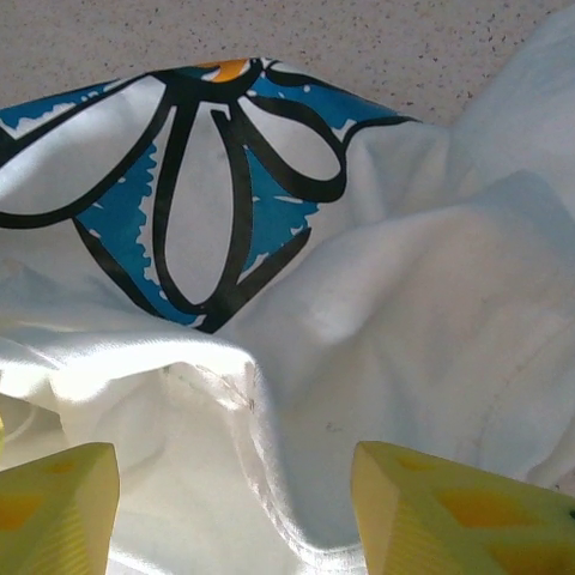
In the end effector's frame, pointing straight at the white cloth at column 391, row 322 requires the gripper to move down.
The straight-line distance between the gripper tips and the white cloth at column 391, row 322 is 0.129 metres.
